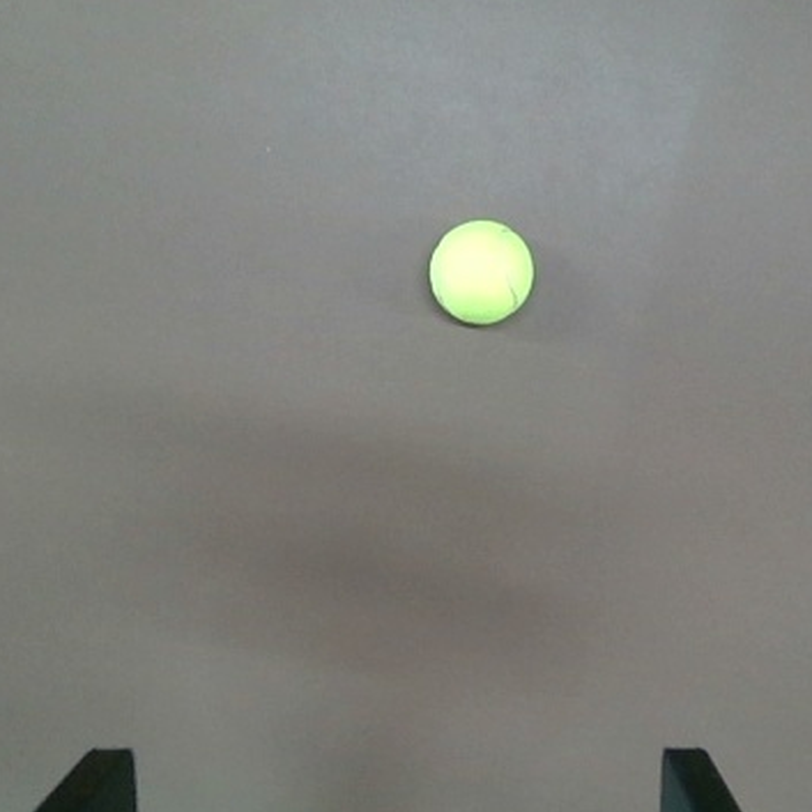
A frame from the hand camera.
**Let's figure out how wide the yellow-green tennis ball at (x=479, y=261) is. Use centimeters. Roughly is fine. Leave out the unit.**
6

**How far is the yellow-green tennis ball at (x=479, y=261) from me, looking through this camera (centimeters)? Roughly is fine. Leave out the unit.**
56

